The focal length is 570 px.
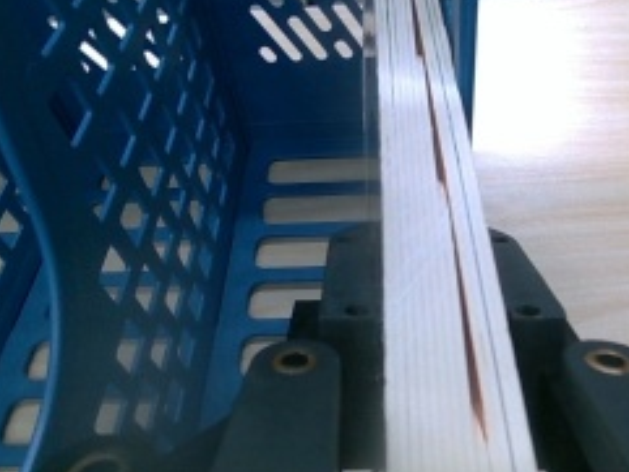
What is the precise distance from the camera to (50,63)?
121 millimetres

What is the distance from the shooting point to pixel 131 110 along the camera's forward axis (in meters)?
0.160

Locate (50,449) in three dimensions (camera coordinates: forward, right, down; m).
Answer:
(0.109, -0.048, 0.039)

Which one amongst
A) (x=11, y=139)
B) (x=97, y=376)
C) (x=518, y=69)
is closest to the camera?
(x=11, y=139)

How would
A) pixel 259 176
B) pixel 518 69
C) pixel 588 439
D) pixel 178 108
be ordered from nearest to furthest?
pixel 588 439 → pixel 178 108 → pixel 259 176 → pixel 518 69

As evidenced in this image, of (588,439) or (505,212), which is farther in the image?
(505,212)

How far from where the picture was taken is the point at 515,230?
0.238 meters

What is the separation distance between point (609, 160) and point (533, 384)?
8.57 inches

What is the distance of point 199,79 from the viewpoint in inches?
8.49

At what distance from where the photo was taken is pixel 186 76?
201 millimetres

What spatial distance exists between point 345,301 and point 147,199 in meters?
0.100

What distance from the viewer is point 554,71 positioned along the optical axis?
30.0 cm

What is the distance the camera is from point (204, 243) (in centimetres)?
21.4

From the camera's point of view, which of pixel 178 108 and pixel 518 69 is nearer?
pixel 178 108

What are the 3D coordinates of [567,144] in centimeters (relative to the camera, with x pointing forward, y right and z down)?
(26.6, 12.3, -4.5)

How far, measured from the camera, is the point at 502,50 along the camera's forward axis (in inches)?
12.43

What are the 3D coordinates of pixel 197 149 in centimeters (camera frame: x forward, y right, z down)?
(20.9, -4.2, -3.1)

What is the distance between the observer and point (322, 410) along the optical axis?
0.207ft

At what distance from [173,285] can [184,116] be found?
0.057 meters

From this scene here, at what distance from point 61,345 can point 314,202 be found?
5.98 inches

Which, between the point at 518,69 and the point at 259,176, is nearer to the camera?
the point at 259,176
